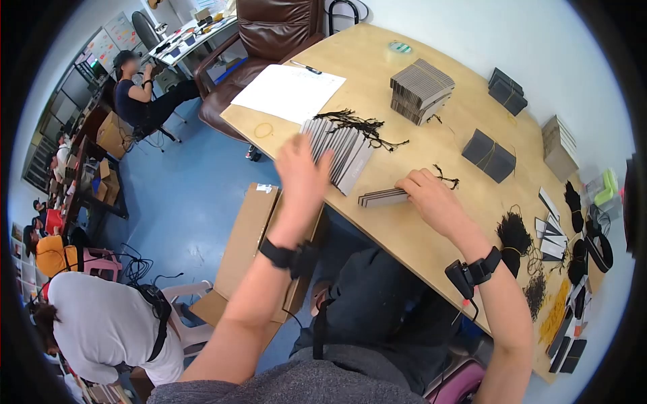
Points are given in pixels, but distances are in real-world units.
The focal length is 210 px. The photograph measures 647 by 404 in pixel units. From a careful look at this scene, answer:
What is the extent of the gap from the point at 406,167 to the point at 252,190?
69.4cm

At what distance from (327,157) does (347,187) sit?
0.088m

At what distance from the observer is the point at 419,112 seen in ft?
1.316

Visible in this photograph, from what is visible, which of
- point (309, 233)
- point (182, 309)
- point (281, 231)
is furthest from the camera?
point (182, 309)

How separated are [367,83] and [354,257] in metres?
0.550

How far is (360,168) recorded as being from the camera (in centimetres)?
41.2

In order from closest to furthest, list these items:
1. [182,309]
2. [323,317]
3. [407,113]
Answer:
[407,113] < [323,317] < [182,309]

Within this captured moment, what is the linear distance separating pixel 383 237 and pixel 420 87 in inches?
12.80

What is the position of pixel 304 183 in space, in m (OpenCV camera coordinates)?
(-0.031, -0.036, 0.310)

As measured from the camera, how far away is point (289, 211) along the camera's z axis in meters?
0.310

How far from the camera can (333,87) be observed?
506mm

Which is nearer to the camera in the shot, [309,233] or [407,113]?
[407,113]

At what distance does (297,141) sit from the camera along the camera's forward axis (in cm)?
34.0

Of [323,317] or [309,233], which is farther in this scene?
[309,233]

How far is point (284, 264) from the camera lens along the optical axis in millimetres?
306

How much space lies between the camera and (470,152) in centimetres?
39.9

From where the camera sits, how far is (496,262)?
0.213 meters

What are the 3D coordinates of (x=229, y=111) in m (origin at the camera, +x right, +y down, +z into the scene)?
(-0.284, -0.286, 0.526)

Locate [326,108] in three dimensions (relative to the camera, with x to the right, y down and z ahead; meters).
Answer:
(0.004, -0.246, 0.478)

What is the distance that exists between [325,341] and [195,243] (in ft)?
3.937

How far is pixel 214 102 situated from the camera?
0.952 meters

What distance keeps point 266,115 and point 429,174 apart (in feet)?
1.393
